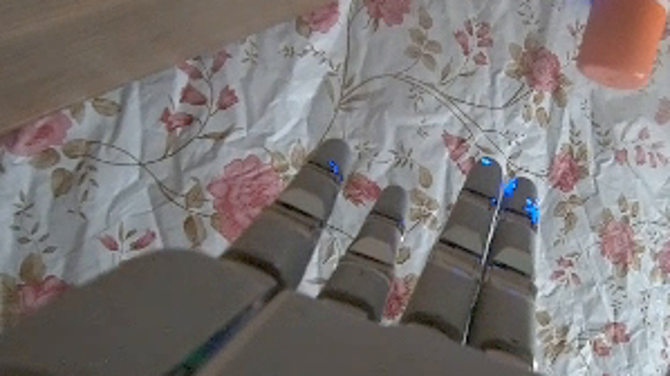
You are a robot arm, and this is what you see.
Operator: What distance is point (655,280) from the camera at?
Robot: Its depth is about 60.7 cm.
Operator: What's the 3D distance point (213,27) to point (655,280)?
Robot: My estimate is 60.8 cm.
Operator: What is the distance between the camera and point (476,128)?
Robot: 59.5 cm from the camera.
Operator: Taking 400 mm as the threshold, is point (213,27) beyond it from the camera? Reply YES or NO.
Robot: YES
